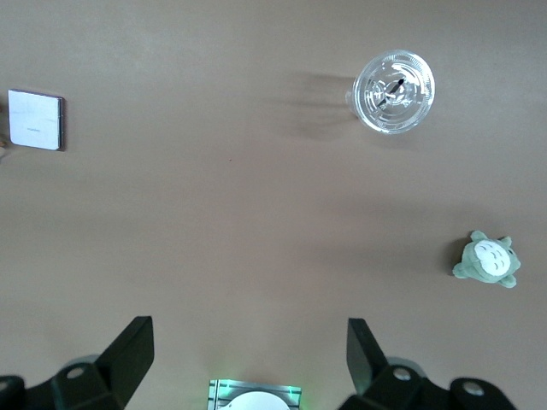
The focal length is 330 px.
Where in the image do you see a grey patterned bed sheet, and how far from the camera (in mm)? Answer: I can't tell, because I don't see any grey patterned bed sheet.
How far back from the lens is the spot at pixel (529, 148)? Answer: 567 mm or so.
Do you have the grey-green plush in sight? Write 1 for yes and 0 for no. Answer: 1
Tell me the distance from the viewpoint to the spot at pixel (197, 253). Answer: I'd estimate 612 mm.
